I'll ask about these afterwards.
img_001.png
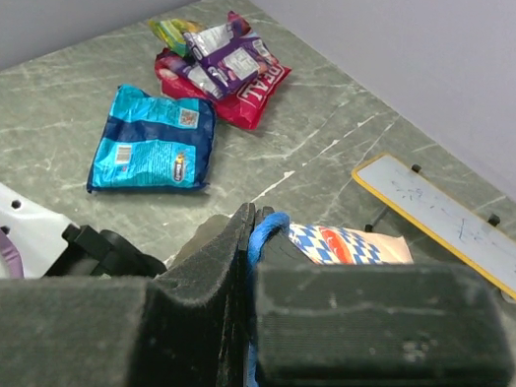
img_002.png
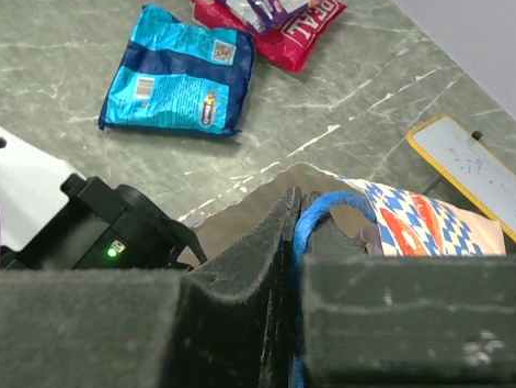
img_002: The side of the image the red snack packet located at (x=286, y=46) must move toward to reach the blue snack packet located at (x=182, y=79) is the left.
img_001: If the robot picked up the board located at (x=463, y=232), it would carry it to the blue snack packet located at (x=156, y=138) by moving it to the left in the frame.
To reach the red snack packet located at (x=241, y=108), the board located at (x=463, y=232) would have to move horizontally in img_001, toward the left.
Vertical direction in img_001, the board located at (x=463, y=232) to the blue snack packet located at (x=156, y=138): up.
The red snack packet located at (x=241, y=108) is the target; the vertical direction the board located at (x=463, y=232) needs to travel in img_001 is up.
